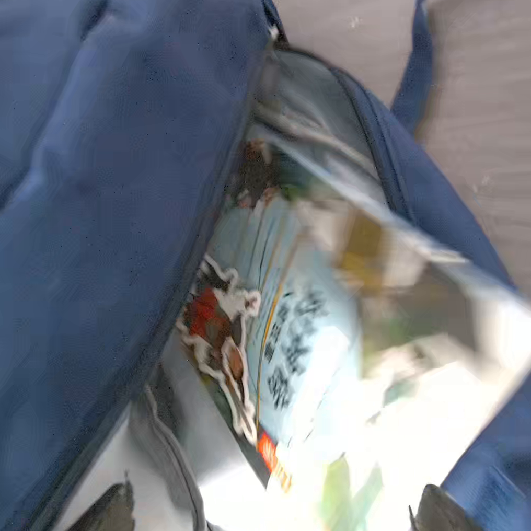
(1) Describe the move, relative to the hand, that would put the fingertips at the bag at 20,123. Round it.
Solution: left 3 in; up 3 in; forward 3 in
